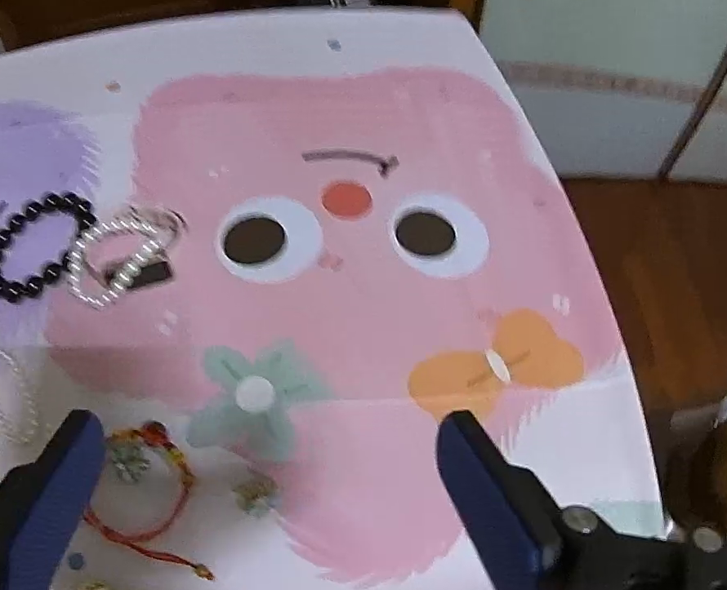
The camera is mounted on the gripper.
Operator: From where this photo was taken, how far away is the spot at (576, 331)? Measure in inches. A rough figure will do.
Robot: 12 in
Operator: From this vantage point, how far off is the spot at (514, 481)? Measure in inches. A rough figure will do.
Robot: 3 in
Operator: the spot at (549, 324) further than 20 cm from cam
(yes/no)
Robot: Yes
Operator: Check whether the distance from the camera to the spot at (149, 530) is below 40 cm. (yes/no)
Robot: Yes
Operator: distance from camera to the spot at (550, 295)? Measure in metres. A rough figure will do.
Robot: 0.31 m
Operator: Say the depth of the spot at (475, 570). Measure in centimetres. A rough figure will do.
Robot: 22 cm
